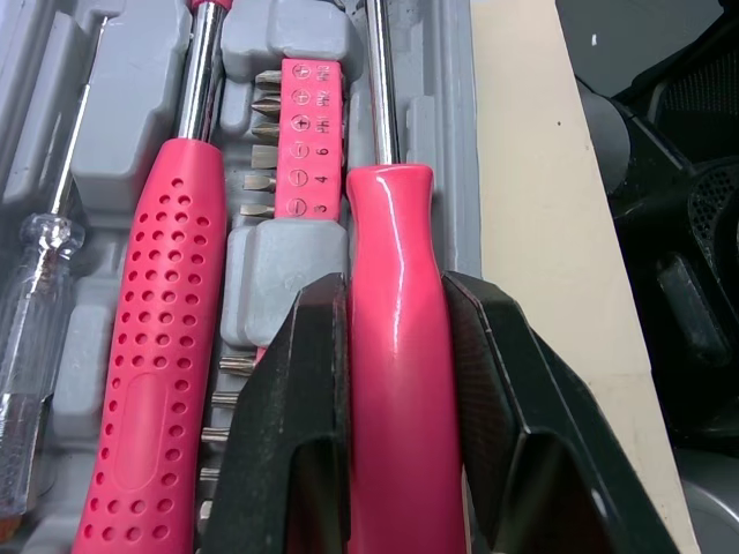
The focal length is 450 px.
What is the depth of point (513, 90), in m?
0.14
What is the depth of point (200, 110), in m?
0.12
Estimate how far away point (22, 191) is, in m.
0.10
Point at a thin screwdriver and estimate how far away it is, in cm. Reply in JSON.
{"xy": [140, 502], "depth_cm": 8.6}
